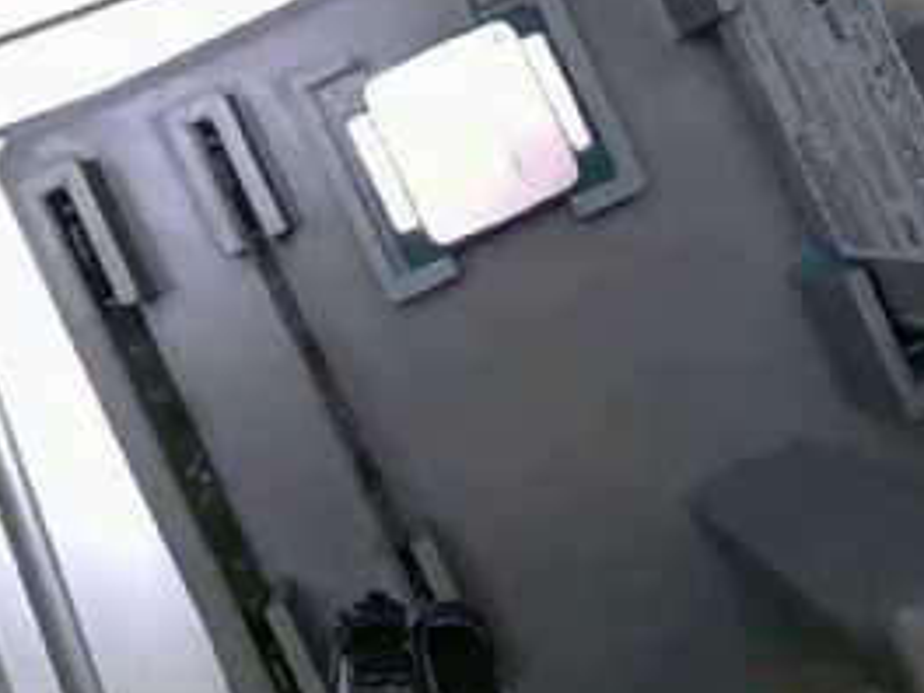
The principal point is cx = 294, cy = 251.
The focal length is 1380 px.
In centimeters, what is the displacement from the camera's optical center to the square processor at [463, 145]? Use the axes x right, y down, z forward.
=> (3.8, -2.4, 30.9)
